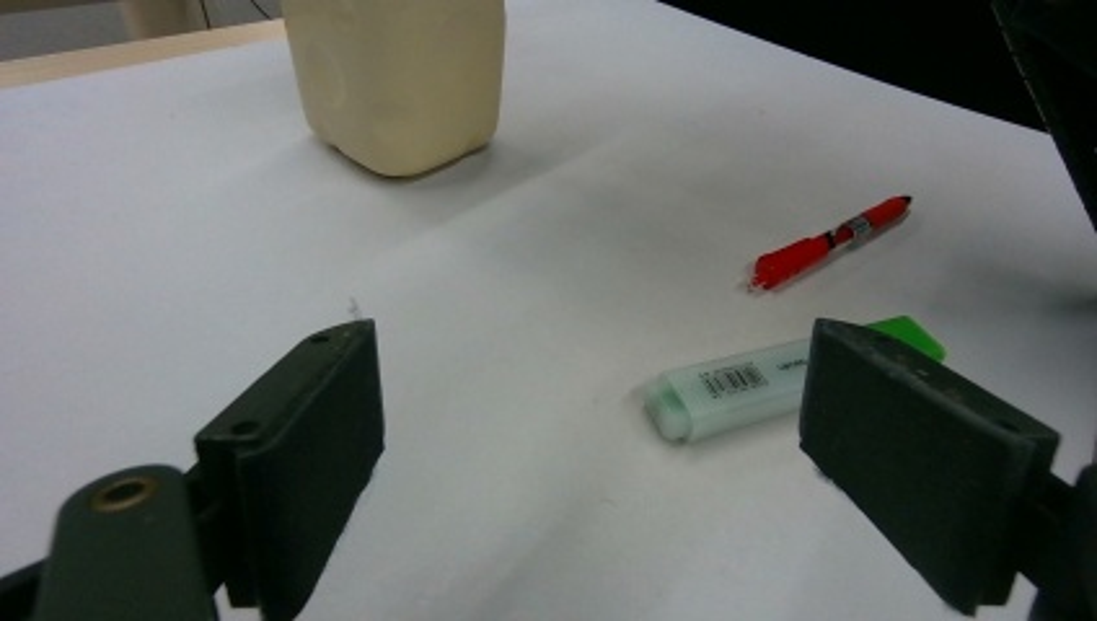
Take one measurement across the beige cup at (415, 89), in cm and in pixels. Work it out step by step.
Physical size ~ 9.8 cm
Endpoints: (298, 89), (500, 89)
Size in pixels = 500 - 298 = 202 px
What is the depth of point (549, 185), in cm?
29.9
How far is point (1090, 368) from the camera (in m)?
0.24
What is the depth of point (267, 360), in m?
0.19
